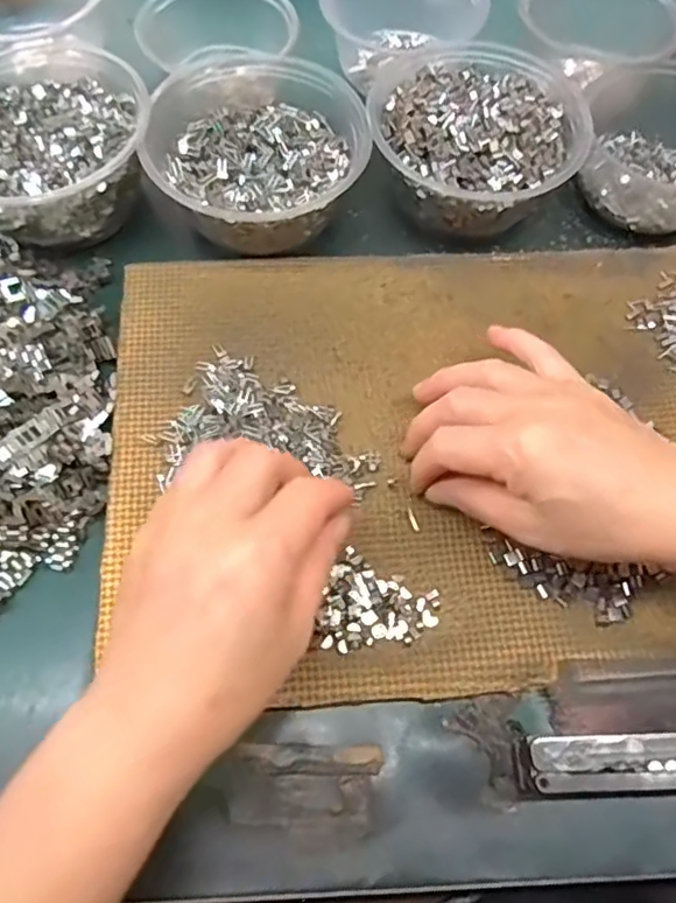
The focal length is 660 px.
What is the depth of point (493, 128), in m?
0.403
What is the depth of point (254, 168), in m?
0.389
